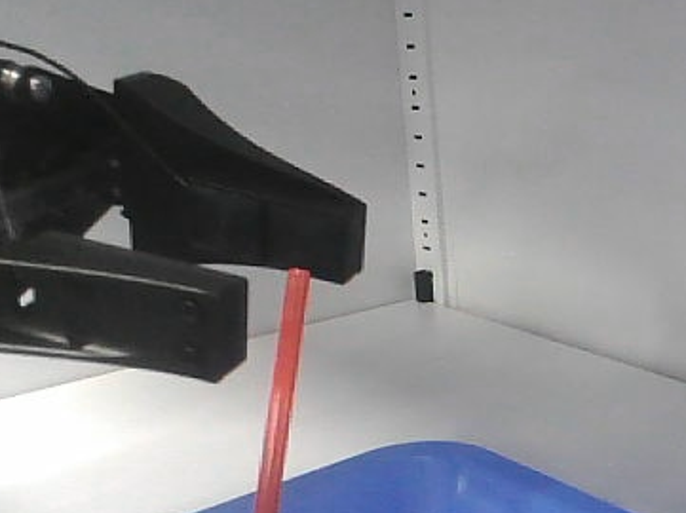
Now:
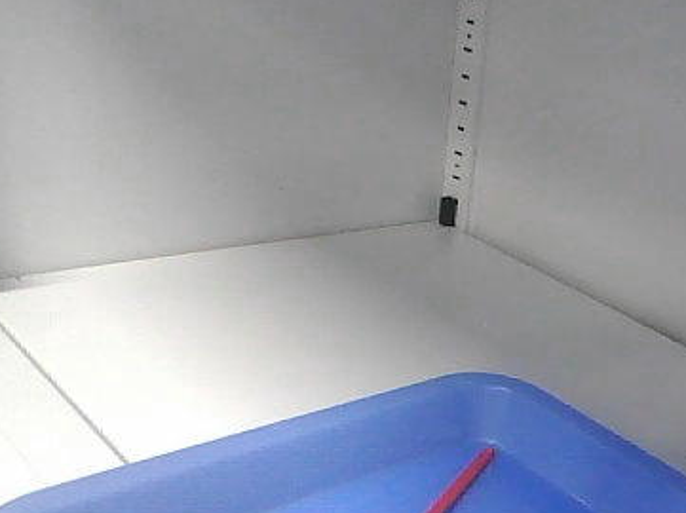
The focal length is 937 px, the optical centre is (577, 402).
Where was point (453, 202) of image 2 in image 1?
[427, 275]
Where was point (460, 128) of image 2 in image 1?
[422, 193]
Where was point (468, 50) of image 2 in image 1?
[416, 108]
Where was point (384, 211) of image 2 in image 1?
[354, 297]
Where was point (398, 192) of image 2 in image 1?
[365, 274]
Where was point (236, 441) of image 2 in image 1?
out of view
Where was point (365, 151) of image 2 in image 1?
hidden
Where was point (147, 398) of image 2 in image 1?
out of view
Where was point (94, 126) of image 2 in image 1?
out of view
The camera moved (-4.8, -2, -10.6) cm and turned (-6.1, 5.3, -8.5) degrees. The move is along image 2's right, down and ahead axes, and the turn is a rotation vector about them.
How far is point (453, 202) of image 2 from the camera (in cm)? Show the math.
Match in image 1: (427, 275)
Lens distortion: small
With the camera's turn undone = (427, 275) rotated by (6.1, -5.3, 8.5) degrees = (361, 140)
Parallax in x = 361 - 453 = -92 px
Pixels from centre = 361 - 577 = -216 px
Depth = (focal length * move right - pixels from centre * move ahead) / parallax = (937 * (-4.8) - (-216) * (-10.6)) / (-92) = (-4497.6 - 2289.6) / (-92) = -6787.2 / (-92) = 73.8 cm
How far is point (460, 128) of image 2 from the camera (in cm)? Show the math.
Match in image 1: (422, 193)
Lens distortion: small
With the camera's turn undone = (422, 193) rotated by (6.1, -5.3, 8.5) degrees = (367, 52)
Parallax in x = 367 - 460 = -93 px
Pixels from centre = 367 - 577 = -210 px
Depth = (focal length * move right - pixels from centre * move ahead) / parallax = (937 * (-4.8) - (-210) * (-10.6)) / (-93) = (-4497.6 - 2226) / (-93) = -6723.6 / (-93) = 72.3 cm
